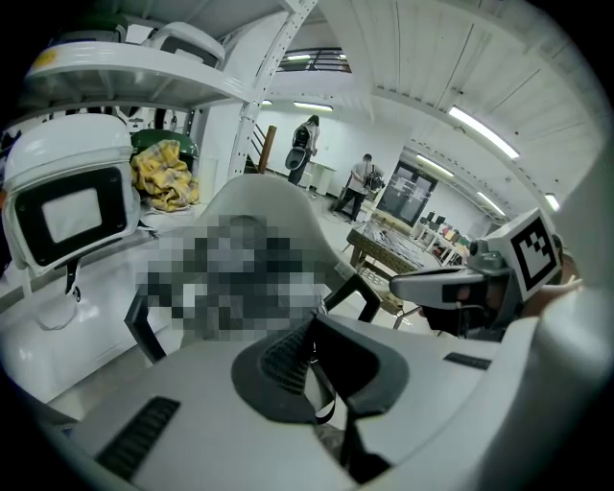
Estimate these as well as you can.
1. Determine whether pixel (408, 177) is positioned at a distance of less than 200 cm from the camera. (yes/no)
no
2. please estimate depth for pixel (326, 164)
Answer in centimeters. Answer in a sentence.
From the lens, pixel (326, 164) is about 386 cm away.
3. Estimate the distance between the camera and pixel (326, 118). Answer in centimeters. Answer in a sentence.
The camera's distance to pixel (326, 118) comes out to 336 cm.
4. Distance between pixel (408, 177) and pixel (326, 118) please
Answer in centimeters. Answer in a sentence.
The distance from pixel (408, 177) to pixel (326, 118) is 334 cm.
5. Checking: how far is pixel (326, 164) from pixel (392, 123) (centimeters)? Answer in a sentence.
Taking depth into account, pixel (326, 164) and pixel (392, 123) are 229 cm apart.
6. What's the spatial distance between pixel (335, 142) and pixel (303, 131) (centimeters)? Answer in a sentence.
Going straight from pixel (335, 142) to pixel (303, 131) covers 180 cm.
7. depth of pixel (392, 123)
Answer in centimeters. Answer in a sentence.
Pixel (392, 123) sits 296 cm from the camera.
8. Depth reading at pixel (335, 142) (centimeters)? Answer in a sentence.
From the viewpoint of this photo, pixel (335, 142) is 360 cm away.
